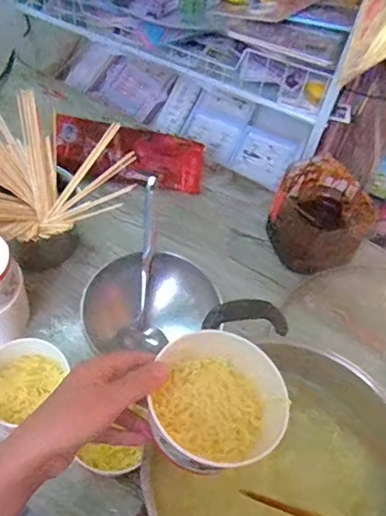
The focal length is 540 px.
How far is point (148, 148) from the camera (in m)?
0.89
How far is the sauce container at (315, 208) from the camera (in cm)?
81.3
